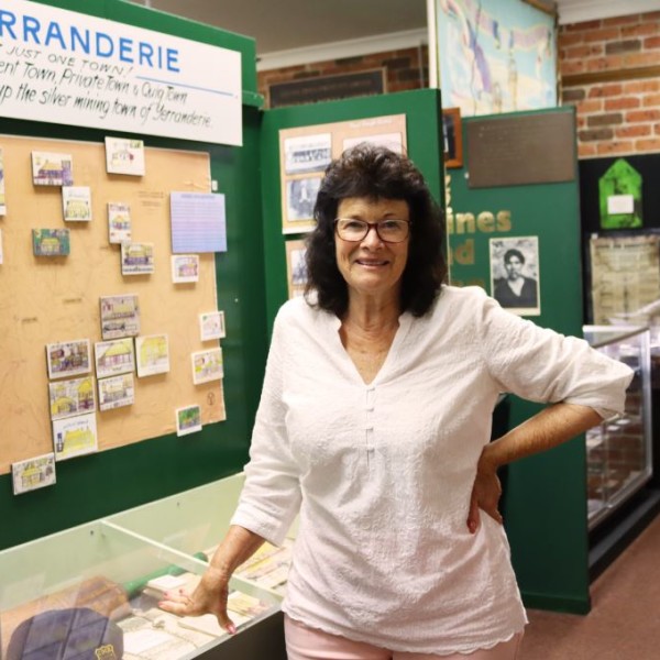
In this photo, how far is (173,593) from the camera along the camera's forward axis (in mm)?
1900

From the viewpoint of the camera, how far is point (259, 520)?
1847 mm

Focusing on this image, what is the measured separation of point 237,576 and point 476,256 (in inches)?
95.6

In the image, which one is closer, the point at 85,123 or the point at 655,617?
the point at 85,123

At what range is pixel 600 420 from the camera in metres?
1.74

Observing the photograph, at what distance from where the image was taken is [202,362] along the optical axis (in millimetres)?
3033

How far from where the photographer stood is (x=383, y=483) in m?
1.64

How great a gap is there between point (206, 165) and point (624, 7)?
405cm

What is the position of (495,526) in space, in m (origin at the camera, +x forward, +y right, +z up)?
(1.76, 0.32, -0.38)

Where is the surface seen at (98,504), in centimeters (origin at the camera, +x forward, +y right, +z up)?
(268, -69, -52)

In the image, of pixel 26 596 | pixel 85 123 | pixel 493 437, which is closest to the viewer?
pixel 26 596

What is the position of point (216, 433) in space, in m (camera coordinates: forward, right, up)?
(3.10, -0.39, -0.36)

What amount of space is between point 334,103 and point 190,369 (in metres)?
1.07

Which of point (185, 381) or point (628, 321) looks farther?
point (628, 321)

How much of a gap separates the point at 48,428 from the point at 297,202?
4.12 ft

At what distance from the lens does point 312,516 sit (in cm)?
177

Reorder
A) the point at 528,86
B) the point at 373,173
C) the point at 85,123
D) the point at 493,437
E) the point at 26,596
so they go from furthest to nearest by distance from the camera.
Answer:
the point at 528,86 > the point at 493,437 > the point at 85,123 > the point at 26,596 > the point at 373,173

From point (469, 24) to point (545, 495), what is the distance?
246 centimetres

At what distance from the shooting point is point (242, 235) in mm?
3225

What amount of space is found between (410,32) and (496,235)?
303 centimetres

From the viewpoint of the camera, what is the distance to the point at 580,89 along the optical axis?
607cm

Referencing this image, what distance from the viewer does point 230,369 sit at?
10.4ft
